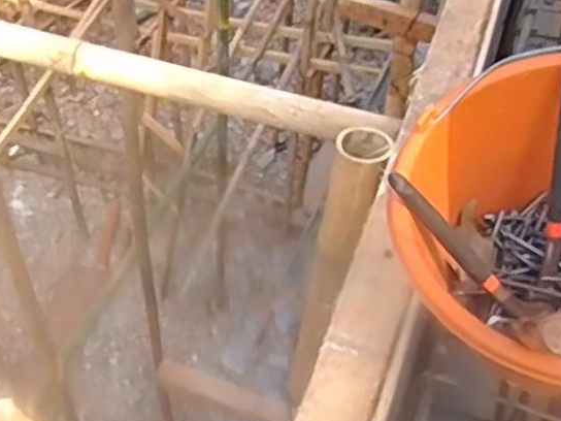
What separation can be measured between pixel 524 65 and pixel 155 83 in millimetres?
586

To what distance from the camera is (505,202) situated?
2.100 feet

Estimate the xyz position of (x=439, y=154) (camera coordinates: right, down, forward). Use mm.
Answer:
(118, -42, 560)

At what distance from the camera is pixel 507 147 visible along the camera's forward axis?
1.967 feet

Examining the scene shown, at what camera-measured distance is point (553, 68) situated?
21.56 inches

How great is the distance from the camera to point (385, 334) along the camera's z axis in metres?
0.612

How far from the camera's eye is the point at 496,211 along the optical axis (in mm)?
644

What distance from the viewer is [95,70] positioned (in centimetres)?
103.2

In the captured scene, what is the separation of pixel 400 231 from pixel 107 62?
2.171 feet

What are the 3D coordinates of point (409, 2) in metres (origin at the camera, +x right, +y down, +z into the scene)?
(0.308, -0.497, 1.807)

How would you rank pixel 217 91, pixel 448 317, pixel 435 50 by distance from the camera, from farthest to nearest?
pixel 217 91, pixel 435 50, pixel 448 317

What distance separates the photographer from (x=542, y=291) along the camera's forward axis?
582mm

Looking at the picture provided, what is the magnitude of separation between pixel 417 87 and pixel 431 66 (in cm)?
4.3

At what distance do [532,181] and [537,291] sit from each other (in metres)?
0.093

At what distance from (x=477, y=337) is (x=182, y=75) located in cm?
67.0

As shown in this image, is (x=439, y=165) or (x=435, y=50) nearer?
(x=439, y=165)

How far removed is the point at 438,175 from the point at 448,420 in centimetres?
59.5

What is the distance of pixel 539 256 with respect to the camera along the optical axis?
1.979 ft

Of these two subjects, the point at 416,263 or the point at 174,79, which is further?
the point at 174,79

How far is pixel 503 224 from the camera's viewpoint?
25.08 inches

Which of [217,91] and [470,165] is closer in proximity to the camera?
[470,165]

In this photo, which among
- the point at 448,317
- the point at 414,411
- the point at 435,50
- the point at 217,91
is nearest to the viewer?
the point at 448,317

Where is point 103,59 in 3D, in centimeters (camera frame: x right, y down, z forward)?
(-25.0, -21.4, 103.3)
